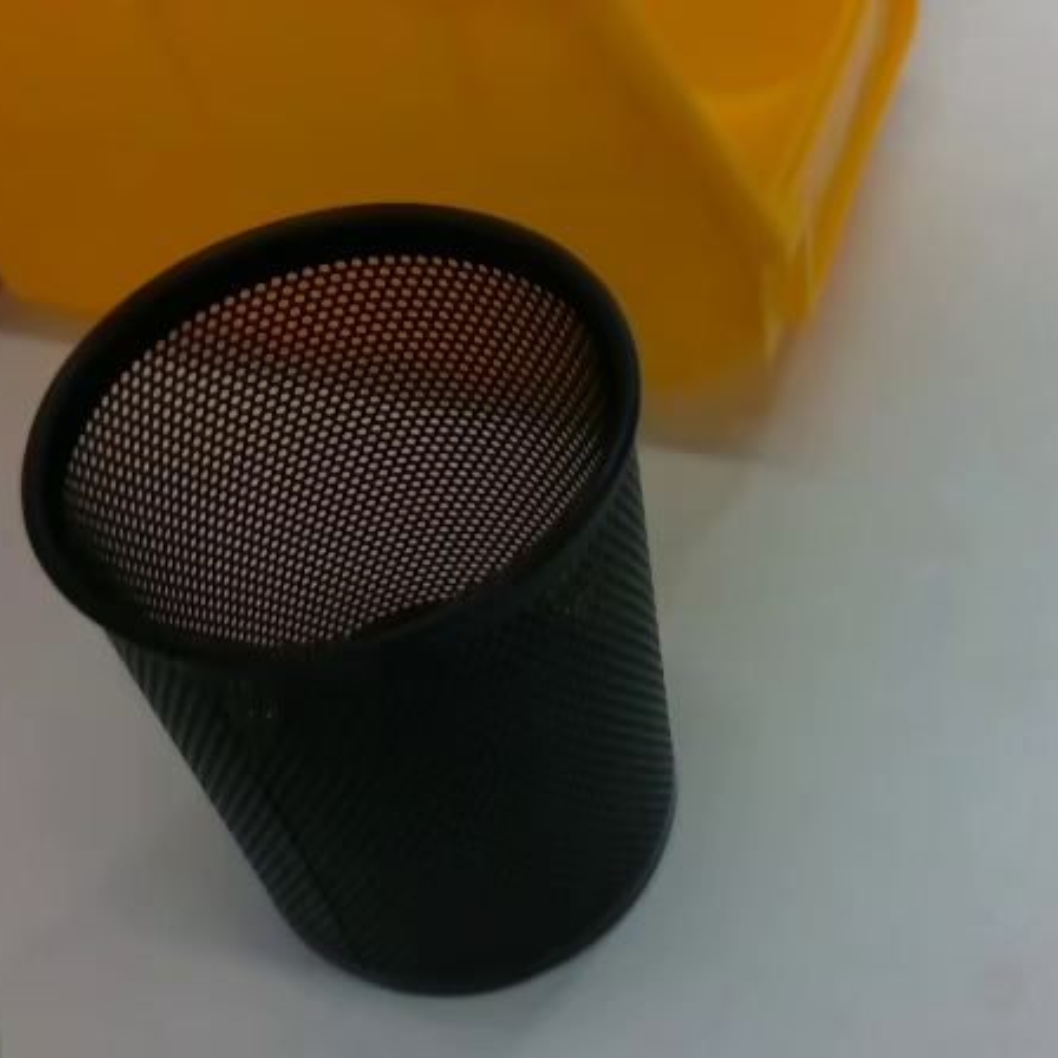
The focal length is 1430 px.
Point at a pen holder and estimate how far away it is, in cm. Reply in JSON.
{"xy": [390, 686], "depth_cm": 17.4}
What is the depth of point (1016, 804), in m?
0.253
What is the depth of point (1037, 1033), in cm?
22.9
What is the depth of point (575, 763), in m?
0.210
